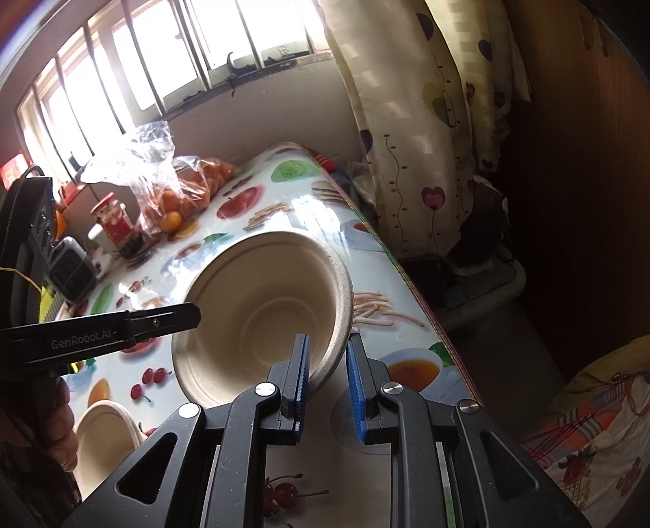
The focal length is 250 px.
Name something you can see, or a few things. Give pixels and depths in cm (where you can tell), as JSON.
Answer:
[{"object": "beige paper bowl", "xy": [260, 309], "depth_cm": 19.3}, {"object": "small dark appliance", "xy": [71, 268]}]

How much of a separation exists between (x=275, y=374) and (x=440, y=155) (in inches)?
15.30

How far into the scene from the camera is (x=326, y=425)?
0.140 metres

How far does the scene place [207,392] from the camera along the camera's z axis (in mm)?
127

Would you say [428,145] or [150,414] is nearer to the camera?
[150,414]

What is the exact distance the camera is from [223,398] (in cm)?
12.8

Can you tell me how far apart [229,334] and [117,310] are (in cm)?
28.4

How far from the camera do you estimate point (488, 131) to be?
1.639 feet

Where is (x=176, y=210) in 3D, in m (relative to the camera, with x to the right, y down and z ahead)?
(-0.272, -0.122, 0.391)

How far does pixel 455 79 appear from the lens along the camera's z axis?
0.901 feet

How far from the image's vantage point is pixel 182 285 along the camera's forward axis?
11.29 inches

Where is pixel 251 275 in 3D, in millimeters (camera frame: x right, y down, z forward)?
(-57, -1, 189)

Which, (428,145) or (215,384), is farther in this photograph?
(428,145)

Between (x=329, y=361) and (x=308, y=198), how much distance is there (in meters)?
0.253

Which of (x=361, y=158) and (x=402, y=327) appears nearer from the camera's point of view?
(x=402, y=327)

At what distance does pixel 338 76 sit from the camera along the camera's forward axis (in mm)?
484

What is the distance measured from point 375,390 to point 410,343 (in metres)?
0.093

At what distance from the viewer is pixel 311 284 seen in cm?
17.3
